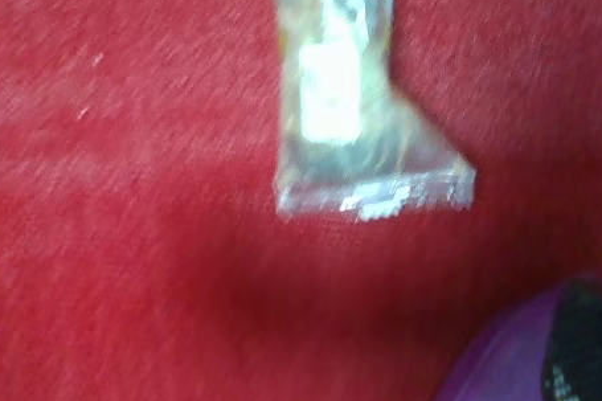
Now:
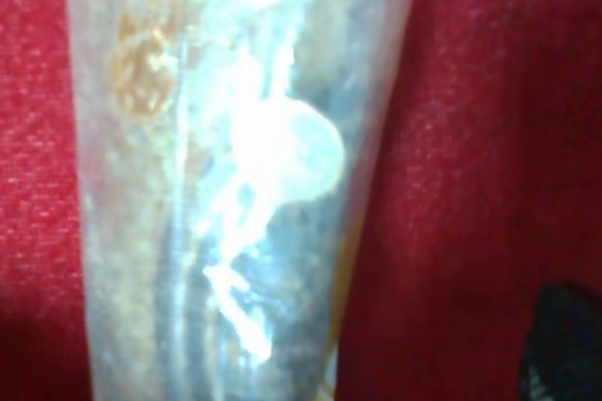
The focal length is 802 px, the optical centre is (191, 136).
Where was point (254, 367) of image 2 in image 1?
out of view
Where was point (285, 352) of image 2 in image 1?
out of view
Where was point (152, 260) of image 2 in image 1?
out of view
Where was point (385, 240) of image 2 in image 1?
out of view
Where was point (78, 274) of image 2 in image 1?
out of view
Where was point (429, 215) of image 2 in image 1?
out of view
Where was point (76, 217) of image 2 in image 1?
out of view
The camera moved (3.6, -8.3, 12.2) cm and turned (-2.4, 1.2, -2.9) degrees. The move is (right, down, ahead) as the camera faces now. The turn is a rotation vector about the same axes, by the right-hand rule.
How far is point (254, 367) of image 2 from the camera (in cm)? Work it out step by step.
Same point in image 1: out of view, so can't triangulate
Estimated depth ≈ 9.3 cm
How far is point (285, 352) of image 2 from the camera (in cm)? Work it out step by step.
Same point in image 1: out of view, so can't triangulate
Estimated depth ≈ 9.4 cm
